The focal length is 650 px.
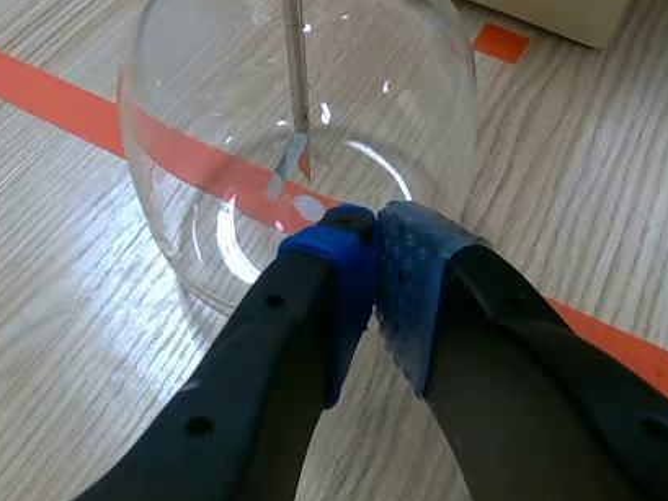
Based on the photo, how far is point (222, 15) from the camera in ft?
0.41

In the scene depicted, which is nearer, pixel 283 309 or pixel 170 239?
pixel 283 309

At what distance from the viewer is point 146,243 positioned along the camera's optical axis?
209mm

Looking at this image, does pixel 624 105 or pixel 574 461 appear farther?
pixel 624 105

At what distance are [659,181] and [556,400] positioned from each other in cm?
17.8

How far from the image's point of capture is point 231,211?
0.15m

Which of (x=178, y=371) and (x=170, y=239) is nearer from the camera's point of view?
(x=170, y=239)

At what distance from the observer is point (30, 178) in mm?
223

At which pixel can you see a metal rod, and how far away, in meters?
(291,31), 0.122 meters

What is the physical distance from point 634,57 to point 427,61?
15.5cm

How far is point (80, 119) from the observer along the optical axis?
0.24 meters

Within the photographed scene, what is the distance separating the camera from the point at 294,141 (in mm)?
136

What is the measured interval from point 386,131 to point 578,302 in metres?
0.09

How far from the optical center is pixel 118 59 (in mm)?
254

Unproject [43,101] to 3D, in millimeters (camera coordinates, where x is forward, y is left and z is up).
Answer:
(242, 112, 58)

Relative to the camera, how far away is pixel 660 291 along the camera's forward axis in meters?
0.20

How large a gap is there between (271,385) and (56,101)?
0.21 m

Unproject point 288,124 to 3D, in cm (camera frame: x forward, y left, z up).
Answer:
(13.3, 1.0, 2.6)
